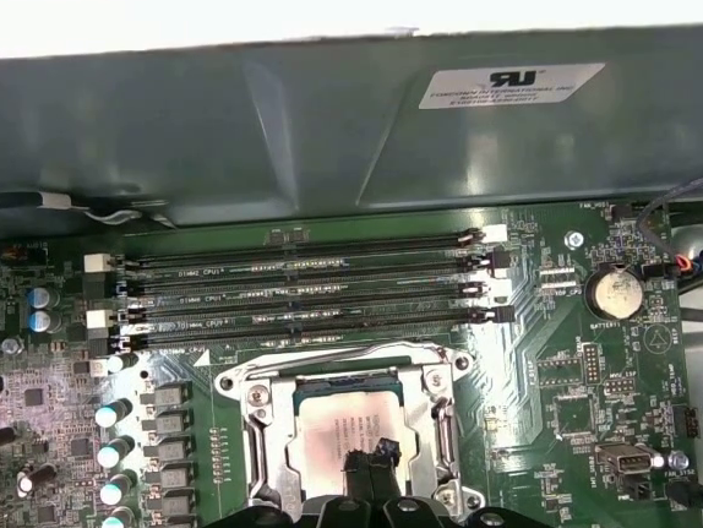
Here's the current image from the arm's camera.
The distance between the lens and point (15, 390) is 18 cm.
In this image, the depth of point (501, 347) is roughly 20 cm.
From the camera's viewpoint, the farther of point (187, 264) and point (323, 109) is point (187, 264).
